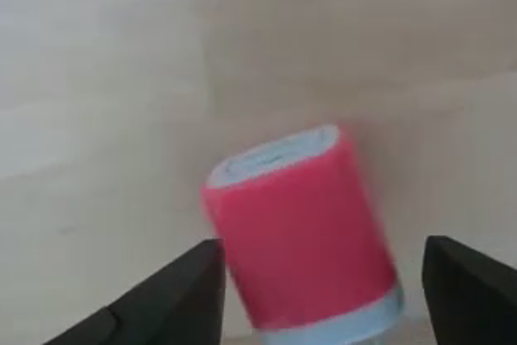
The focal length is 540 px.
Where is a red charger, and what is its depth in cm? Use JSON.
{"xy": [304, 238], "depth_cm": 9.7}
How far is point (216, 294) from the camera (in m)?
0.092
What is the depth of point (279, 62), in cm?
11.0
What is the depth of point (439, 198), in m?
0.117
